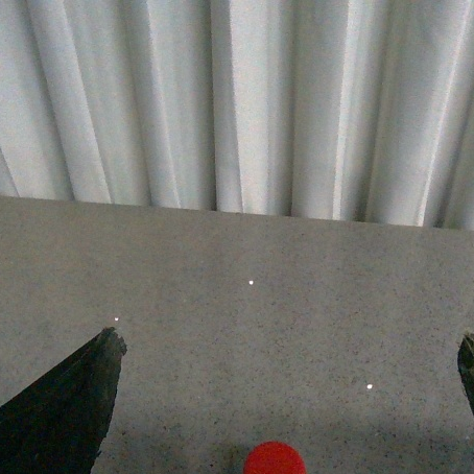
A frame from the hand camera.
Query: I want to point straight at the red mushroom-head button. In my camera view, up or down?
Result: down
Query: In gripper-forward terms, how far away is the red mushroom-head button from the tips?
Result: about 7.1 cm
